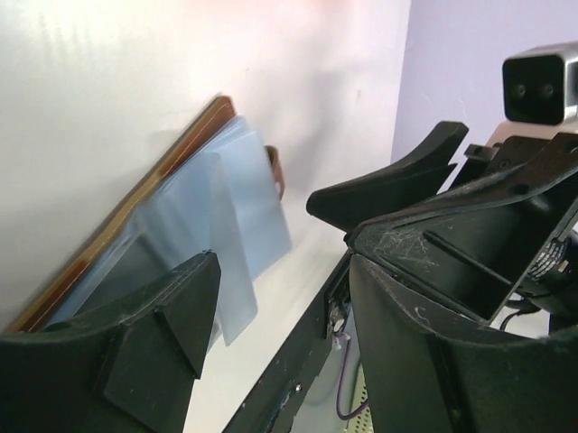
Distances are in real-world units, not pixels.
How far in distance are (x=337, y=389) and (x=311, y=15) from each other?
0.571 meters

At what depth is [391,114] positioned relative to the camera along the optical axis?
1.972 ft

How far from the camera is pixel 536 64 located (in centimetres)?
20.4

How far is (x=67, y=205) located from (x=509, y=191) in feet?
0.602

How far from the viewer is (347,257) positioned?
1.591ft

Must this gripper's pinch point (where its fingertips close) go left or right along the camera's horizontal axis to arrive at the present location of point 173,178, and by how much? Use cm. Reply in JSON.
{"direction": "left", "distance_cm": 4.6}

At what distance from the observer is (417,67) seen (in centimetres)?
63.5

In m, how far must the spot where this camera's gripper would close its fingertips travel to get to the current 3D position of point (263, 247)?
0.063

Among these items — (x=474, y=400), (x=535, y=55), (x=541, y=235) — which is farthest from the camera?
(x=535, y=55)

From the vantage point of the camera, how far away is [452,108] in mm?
640

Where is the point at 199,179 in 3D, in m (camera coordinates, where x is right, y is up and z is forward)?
(-0.042, 0.018, 0.158)

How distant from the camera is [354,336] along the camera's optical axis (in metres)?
0.657

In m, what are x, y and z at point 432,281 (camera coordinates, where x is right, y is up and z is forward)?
(0.069, -0.031, 0.175)

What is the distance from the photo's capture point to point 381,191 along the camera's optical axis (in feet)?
0.746

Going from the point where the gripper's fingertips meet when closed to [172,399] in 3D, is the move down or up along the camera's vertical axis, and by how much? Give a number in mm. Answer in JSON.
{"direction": "down", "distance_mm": 33}

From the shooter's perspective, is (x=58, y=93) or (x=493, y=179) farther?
(x=493, y=179)

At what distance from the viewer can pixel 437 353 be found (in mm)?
56

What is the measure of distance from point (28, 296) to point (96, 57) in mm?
78

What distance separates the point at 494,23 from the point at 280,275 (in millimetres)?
572

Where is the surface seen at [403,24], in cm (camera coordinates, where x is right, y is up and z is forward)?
(17.5, 30.9, 55.4)

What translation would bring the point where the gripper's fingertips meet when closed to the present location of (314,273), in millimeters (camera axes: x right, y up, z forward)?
(28, -41, 226)

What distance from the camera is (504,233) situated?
6.97 inches

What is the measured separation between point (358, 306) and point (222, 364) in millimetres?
141

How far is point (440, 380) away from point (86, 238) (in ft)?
0.382

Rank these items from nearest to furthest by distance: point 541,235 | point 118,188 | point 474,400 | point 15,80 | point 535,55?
1. point 474,400
2. point 15,80
3. point 118,188
4. point 541,235
5. point 535,55

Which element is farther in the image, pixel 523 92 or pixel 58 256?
pixel 523 92

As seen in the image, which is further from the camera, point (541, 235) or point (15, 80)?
point (541, 235)
